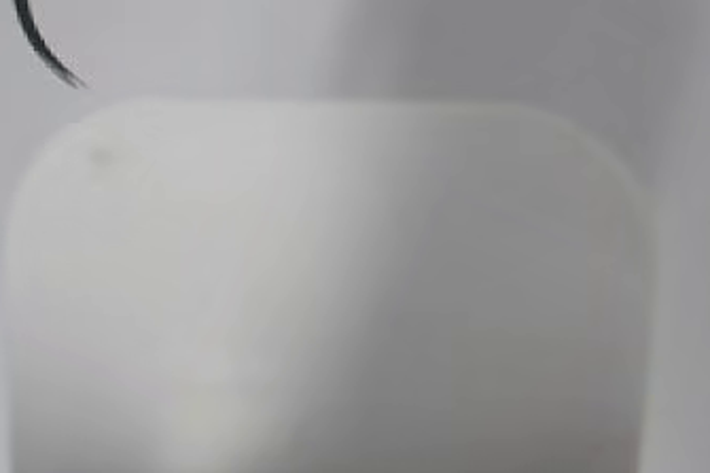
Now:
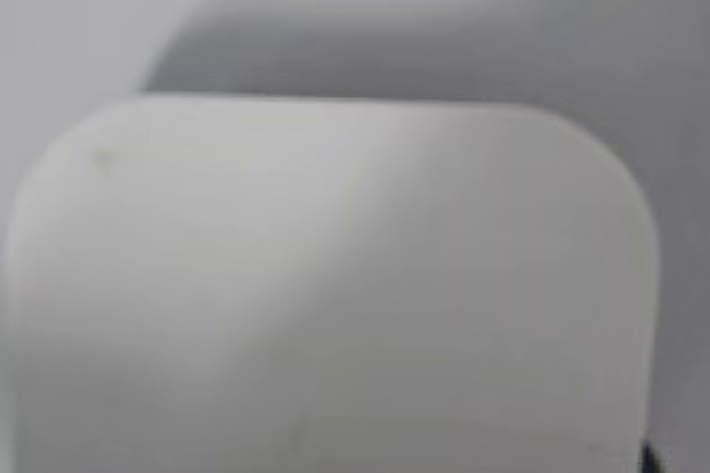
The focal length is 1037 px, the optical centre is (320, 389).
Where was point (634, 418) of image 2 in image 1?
moved
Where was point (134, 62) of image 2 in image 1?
out of view
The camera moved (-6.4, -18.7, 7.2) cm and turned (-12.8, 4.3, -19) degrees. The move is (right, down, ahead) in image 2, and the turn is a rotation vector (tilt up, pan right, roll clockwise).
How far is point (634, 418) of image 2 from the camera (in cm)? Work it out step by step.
Match in image 1: it moved, so can't triangulate
Estimated depth ~ 9.7 cm
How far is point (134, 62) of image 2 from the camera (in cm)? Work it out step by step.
Match in image 1: out of view, so can't triangulate
Estimated depth ~ 14.4 cm
